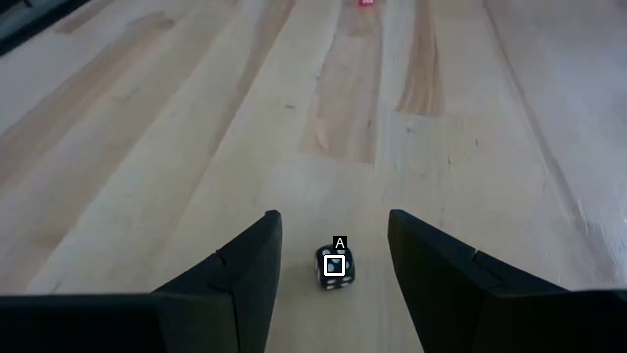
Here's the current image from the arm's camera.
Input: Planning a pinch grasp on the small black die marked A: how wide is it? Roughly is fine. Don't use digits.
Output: Fourteen millimetres.
